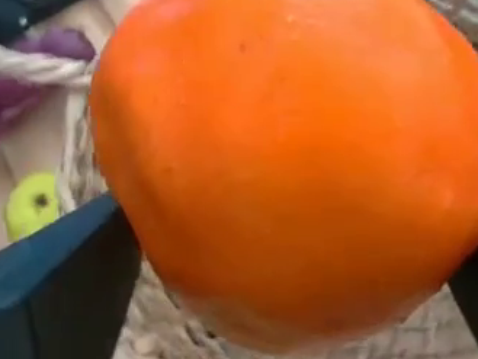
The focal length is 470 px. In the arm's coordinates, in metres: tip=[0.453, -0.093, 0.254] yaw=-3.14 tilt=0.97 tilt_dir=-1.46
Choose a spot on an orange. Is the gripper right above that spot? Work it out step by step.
Orange: at (294, 134)
Where the gripper would land: (290, 194)
Gap right in the image ~ 0.004 m
Gap up in the image ~ -0.012 m, after correcting for the viewing angle (in raw pixels, the point is above the landing spot)
Image right, in the arm's axes = (cos(yaw), sin(yaw)) = (cos(-3.14), sin(-3.14)) = (-1.000, -0.002)
Image up, in the arm's axes = (-sin(yaw), cos(yaw)) = (0.002, -1.000)
Move = gap right * image right + gap up * image up = 0.004 * (-1.000, -0.002) + (-0.012) * (0.002, -1.000) = (-0.004, 0.012) m
New position = tip + move = (0.453, -0.093) + (-0.004, 0.012) = (0.449, -0.081) m
Length of the move = sqrt((-0.004)**2 + 0.012**2) = 0.013 m
Lined up (within 0.02 m)? 0.013 < 0.02, so yes
